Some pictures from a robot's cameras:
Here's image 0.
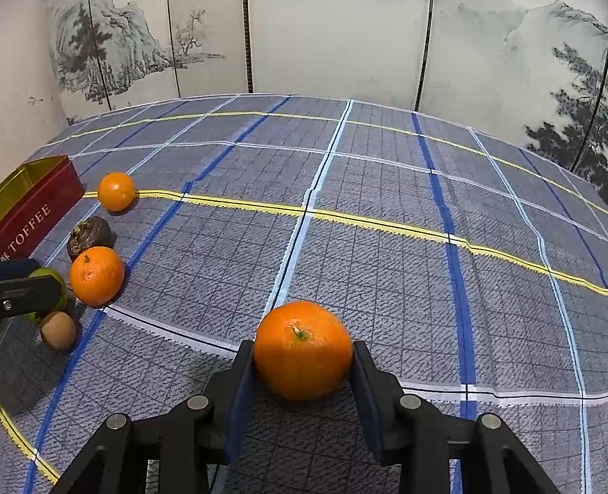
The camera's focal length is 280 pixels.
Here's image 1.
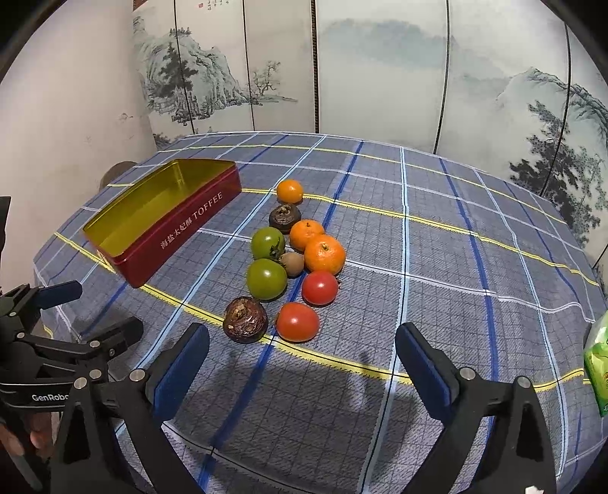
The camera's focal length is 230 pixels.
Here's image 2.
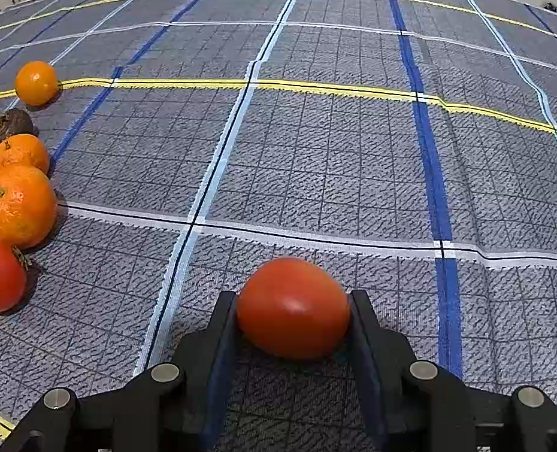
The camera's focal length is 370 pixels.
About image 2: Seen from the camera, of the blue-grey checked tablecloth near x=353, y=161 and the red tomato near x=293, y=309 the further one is the blue-grey checked tablecloth.
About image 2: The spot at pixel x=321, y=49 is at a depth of 24.5 cm.
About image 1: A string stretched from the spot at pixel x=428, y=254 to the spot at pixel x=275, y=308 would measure 18.6 cm.
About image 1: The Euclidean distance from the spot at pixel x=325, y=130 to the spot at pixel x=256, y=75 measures 51.5 cm.
